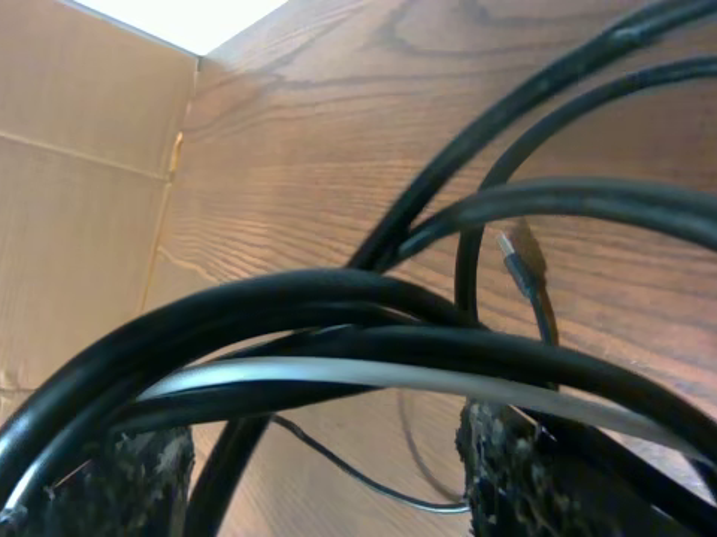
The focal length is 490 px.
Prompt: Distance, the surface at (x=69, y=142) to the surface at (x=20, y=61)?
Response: I get 126mm.

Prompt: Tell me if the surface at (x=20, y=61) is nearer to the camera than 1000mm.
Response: yes

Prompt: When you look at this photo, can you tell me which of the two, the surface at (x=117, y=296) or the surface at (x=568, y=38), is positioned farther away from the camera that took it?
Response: I'd go with the surface at (x=117, y=296).

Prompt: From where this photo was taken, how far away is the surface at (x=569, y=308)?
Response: That's 248mm.

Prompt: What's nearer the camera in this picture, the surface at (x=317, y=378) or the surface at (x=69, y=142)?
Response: Should be the surface at (x=317, y=378).

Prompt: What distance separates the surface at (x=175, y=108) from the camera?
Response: That's 798mm.

